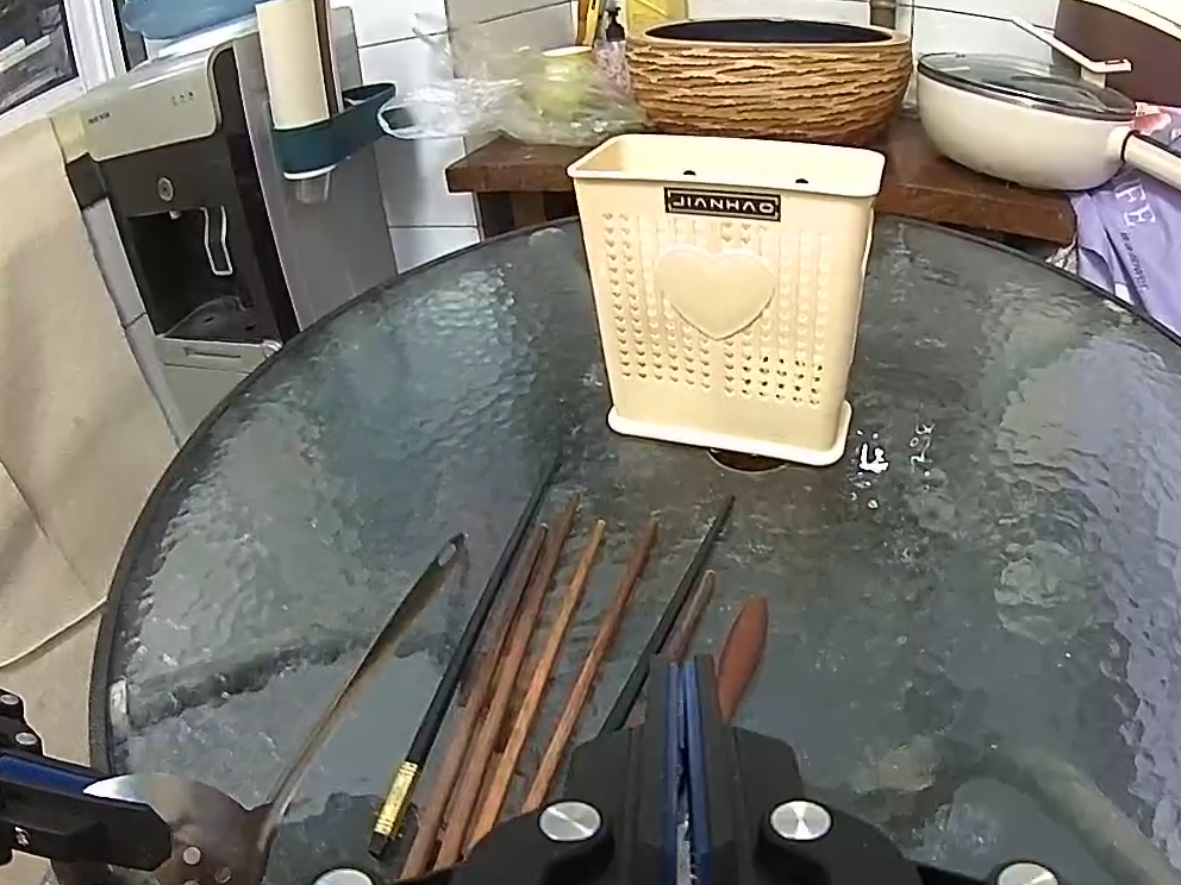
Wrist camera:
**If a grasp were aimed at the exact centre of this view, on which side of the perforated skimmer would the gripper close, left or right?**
right

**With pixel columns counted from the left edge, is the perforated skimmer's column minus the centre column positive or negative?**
negative

